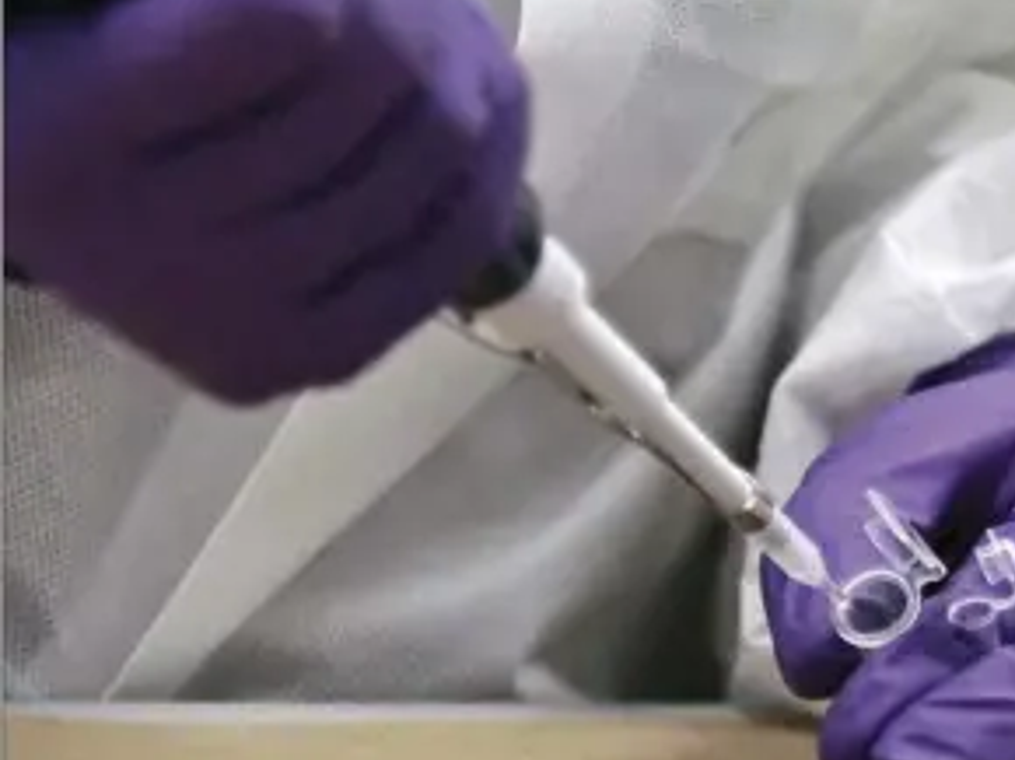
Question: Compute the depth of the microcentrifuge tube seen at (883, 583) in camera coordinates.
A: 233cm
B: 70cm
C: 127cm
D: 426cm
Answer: B

